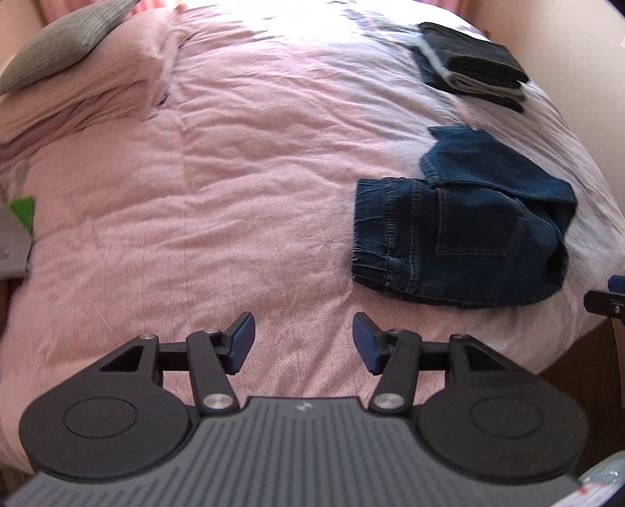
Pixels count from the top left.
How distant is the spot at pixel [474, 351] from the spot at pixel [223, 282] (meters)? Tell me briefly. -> Approximately 0.348 meters.
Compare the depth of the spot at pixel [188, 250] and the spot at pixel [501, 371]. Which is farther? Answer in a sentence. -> The spot at pixel [188, 250] is further away.
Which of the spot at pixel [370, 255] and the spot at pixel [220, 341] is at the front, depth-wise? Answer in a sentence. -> That would be the spot at pixel [220, 341].
